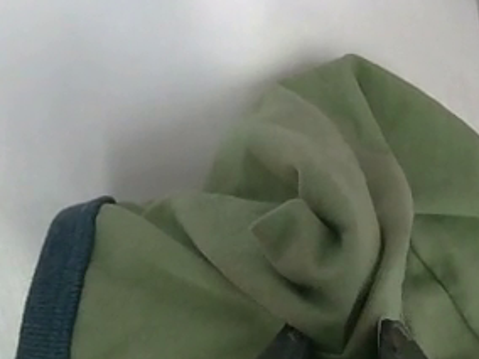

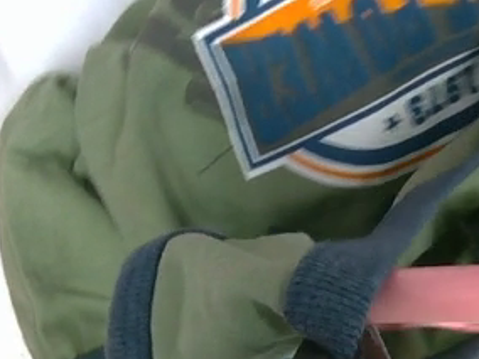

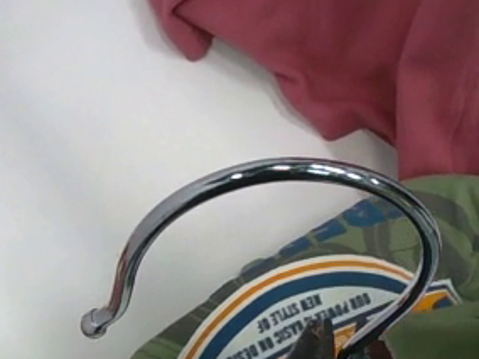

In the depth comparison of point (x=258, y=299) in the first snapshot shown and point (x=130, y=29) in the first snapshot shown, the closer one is point (x=258, y=299) in the first snapshot shown.
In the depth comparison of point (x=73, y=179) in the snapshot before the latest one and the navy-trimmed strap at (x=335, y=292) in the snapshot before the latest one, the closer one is the navy-trimmed strap at (x=335, y=292) in the snapshot before the latest one.
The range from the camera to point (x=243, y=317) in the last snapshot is 0.31 m.
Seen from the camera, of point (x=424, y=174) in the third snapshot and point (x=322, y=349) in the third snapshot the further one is point (x=424, y=174) in the third snapshot.
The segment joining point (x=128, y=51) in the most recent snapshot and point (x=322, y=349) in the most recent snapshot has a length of 0.36 m.
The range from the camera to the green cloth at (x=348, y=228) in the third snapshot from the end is 0.16 m.
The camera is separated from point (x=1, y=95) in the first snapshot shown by 0.26 m.
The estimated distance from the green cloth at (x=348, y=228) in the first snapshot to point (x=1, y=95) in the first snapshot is 0.16 m.
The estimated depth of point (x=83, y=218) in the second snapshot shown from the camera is 0.27 m.
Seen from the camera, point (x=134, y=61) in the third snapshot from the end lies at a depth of 0.27 m.
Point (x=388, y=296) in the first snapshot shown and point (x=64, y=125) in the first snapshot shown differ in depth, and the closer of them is point (x=388, y=296) in the first snapshot shown.
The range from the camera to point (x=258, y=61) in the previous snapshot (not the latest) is 0.27 m.
